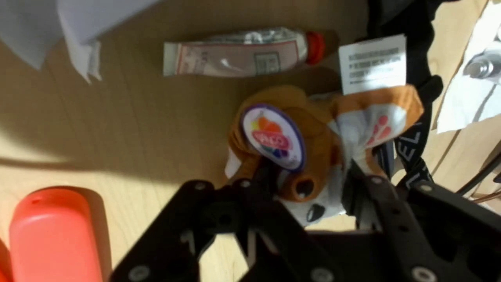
- In this image, is the tube narrower than 0.34 inches? (Y/N)
- N
- How far does the camera sit from the red case?
- Roughly 6 inches from the viewpoint.
- How long is it, the tube?
- It's 3 inches long.
- Determine the distance from the black strap seen at (429, 90) to the red case seen at (54, 235).
- Just about 9 inches.
- The black strap or the tube, which one's closer?
- Should be the tube.
